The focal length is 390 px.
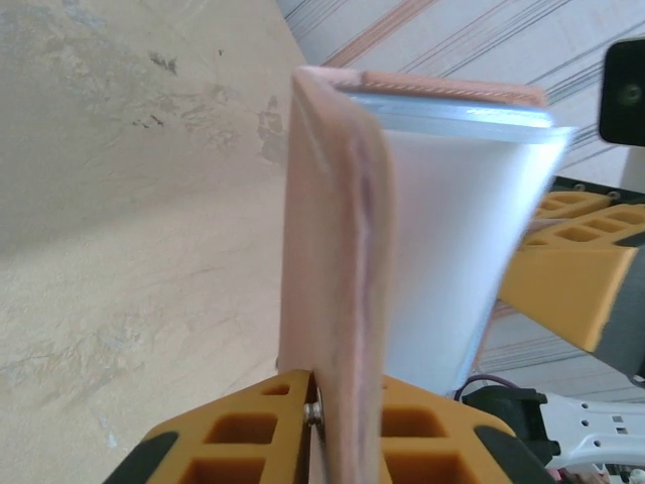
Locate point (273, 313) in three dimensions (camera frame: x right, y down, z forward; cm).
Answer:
(-4.3, 7.0, 37.5)

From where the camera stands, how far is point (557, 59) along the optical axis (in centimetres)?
55.8

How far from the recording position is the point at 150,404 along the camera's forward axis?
25.4 cm

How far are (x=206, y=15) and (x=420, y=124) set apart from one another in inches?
18.69

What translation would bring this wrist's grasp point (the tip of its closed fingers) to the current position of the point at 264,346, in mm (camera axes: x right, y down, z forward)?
(-49, 61, 257)

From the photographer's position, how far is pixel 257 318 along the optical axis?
14.01 inches

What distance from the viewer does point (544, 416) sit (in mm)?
385

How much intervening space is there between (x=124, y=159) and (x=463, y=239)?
0.939 feet

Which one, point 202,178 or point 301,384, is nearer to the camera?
point 301,384

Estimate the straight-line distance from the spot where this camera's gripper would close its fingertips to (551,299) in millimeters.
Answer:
82

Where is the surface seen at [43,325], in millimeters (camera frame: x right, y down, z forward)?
(-158, 49, 223)

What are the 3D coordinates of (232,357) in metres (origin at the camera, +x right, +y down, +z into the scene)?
(-0.070, 0.096, 0.318)

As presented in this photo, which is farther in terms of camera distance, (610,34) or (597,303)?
(610,34)

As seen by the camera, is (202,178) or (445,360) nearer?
(445,360)

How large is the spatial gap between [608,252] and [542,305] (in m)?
0.025

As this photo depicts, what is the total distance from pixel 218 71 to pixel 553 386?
0.757 metres

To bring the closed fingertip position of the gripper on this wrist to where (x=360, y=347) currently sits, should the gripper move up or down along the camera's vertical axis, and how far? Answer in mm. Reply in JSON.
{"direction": "up", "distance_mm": 17}

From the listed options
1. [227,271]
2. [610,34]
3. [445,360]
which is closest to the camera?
[445,360]

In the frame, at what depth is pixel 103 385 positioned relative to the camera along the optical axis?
0.774ft

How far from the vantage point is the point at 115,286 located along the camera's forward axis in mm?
264

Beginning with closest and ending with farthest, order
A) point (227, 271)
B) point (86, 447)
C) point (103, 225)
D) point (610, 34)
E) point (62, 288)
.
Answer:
point (86, 447) → point (62, 288) → point (103, 225) → point (227, 271) → point (610, 34)

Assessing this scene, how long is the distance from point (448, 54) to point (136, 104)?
491 millimetres

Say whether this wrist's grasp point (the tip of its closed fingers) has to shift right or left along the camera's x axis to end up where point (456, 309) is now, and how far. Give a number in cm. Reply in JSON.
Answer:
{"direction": "right", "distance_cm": 3.7}

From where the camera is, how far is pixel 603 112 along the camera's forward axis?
169 millimetres

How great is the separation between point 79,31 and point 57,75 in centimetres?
5.5

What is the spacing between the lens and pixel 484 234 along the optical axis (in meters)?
0.097

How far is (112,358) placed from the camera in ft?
0.806
